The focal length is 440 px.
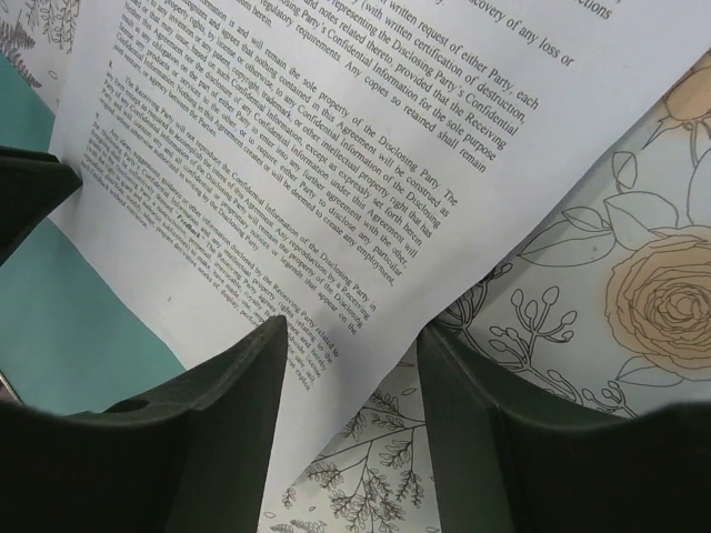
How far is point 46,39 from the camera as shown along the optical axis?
0.20 m

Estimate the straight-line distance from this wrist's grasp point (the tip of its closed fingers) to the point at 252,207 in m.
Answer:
0.06

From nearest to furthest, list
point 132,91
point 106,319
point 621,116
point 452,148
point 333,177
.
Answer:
point 621,116, point 452,148, point 333,177, point 132,91, point 106,319

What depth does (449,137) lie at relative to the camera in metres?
0.13

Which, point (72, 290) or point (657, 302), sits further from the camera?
point (72, 290)

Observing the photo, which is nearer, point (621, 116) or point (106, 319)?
point (621, 116)

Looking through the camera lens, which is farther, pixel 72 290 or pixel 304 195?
pixel 72 290

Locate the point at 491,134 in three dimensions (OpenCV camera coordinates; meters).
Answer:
(0.039, -0.039, 0.126)

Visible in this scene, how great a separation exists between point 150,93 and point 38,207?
7.7 cm

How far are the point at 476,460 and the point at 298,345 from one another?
112 mm

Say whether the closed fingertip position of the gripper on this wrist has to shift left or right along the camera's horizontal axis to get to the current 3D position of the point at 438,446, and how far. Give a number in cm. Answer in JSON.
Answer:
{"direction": "right", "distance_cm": 2.2}

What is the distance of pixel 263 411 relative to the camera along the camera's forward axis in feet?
0.36

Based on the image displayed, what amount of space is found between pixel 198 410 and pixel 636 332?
0.12 m

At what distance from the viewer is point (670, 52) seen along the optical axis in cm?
10.3

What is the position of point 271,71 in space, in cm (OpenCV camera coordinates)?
(-3.0, -7.0, 15.2)

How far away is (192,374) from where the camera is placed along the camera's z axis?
0.304 ft

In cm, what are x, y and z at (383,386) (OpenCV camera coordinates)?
(1.1, 4.4, 16.5)

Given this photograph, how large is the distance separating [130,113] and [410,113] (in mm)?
129

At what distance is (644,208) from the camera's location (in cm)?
11.4

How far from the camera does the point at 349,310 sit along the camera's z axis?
16.3 centimetres

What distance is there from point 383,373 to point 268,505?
10.6cm

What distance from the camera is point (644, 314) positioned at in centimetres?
12.0

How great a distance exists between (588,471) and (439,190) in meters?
0.10

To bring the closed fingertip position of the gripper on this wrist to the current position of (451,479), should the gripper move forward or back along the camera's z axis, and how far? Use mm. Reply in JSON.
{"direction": "back", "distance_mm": 55}

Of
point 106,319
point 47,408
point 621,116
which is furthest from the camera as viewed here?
point 47,408

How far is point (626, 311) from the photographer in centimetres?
12.2

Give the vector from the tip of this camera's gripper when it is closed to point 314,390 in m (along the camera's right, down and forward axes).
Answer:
(-0.016, 0.030, 0.031)
